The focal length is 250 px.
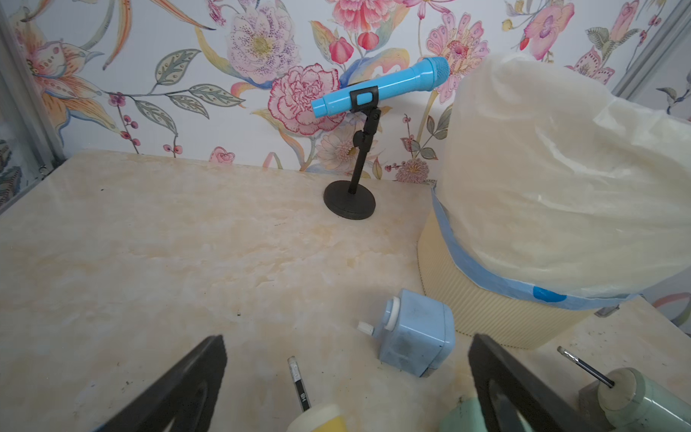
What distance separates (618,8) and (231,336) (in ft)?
2.97

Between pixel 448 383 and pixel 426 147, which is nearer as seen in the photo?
pixel 448 383

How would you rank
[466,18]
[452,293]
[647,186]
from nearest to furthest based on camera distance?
[647,186] → [452,293] → [466,18]

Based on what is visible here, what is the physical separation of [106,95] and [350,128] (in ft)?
1.42

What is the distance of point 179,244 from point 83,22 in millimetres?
340

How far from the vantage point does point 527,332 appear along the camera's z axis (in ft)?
1.11

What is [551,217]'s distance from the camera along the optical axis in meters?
0.23

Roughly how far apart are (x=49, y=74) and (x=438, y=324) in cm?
65.9

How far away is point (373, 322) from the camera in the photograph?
0.35 m

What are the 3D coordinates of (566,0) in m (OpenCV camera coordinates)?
(0.433, -0.397, 0.478)

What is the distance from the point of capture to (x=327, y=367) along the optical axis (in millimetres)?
296

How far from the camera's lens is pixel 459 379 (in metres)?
0.32

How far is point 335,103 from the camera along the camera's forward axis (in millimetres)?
391

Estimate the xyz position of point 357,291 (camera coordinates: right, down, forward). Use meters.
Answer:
(0.018, 0.103, 0.381)

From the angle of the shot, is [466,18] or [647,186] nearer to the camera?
[647,186]

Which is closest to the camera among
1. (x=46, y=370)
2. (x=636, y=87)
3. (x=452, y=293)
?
(x=46, y=370)

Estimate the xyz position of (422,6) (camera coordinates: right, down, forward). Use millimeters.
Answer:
(136, -348, 436)

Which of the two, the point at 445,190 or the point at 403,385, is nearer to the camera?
the point at 403,385

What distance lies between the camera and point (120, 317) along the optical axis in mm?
284

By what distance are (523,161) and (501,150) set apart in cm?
2.2

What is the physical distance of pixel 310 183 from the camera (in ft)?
1.85

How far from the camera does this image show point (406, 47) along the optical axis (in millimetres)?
472

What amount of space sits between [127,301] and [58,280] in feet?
0.27
